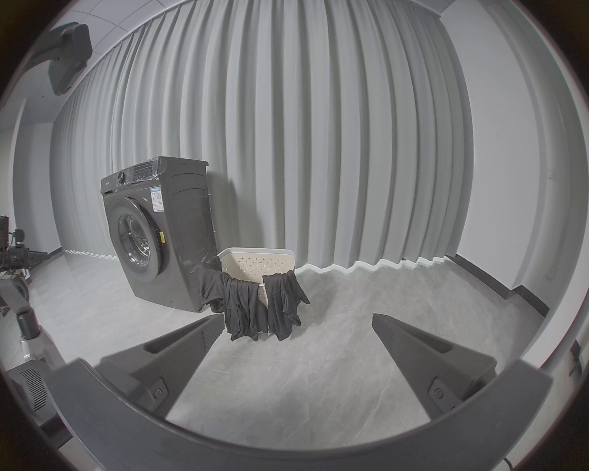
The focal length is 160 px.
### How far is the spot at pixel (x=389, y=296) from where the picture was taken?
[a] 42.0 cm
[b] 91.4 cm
[b]

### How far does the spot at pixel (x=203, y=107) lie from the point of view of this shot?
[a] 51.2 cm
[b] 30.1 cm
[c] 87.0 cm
[c]

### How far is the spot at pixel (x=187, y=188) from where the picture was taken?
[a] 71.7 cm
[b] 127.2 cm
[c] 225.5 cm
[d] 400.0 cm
[a]

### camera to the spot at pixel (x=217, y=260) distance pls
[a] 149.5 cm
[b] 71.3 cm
[b]

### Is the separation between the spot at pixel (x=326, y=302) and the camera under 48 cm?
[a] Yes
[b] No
[b]

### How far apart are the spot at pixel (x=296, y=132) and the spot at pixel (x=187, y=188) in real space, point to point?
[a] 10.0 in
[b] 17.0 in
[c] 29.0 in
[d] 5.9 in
[c]

